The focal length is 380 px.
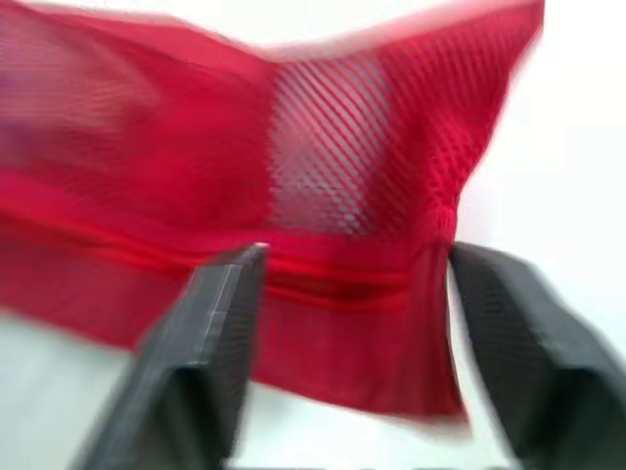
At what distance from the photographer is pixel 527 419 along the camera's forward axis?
0.07m

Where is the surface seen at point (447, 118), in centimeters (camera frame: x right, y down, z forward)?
(4.1, -3.6, 11.6)

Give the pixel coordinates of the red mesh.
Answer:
[323,187]

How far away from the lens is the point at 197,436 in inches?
2.45

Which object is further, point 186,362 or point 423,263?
point 423,263

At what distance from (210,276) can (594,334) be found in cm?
6.9

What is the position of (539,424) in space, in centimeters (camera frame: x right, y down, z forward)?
(3.8, 3.2, 6.4)

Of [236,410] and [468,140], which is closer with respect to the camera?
[236,410]

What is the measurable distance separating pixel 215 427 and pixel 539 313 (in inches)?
2.31

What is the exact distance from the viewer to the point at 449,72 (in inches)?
4.50

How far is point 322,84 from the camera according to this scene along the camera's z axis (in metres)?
0.15

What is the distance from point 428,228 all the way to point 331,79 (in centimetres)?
8.3

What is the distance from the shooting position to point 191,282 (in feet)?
0.25

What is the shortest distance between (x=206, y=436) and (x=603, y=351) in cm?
6.6

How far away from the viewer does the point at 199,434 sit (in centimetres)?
6.3

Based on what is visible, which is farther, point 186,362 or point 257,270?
point 257,270

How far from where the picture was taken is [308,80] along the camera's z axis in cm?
16.0

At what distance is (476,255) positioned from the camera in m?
0.09
